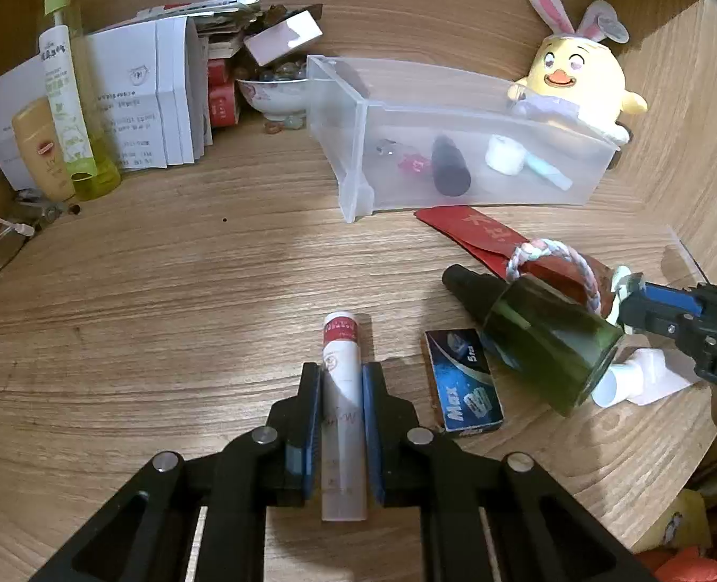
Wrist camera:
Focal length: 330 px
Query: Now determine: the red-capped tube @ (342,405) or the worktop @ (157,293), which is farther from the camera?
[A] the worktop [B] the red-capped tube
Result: A
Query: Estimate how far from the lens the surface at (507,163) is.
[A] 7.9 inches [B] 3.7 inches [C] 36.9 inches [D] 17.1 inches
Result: A
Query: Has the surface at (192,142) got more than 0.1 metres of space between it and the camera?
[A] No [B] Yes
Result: B
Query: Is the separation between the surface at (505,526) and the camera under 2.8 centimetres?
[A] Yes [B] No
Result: B
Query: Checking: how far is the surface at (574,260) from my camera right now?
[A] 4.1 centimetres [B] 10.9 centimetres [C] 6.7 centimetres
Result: B
